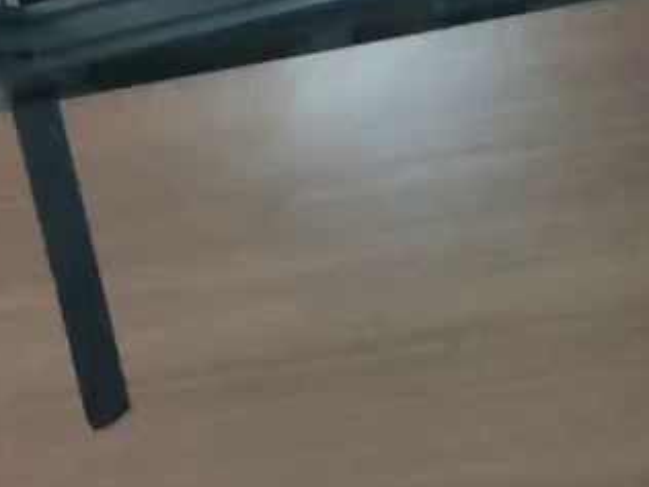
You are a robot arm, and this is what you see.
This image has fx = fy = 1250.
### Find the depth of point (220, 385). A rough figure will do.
Approximately 60 centimeters.

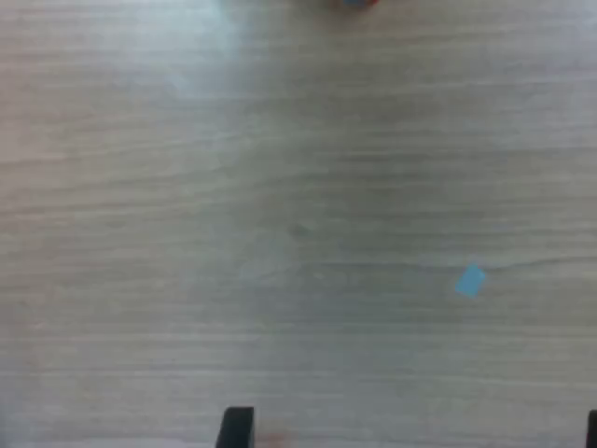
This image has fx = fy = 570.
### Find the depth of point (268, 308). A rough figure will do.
Approximately 29 centimeters.

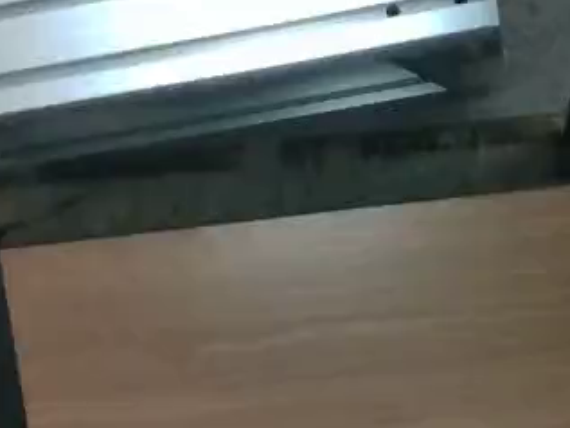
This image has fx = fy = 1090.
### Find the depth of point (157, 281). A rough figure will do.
Approximately 57 centimeters.

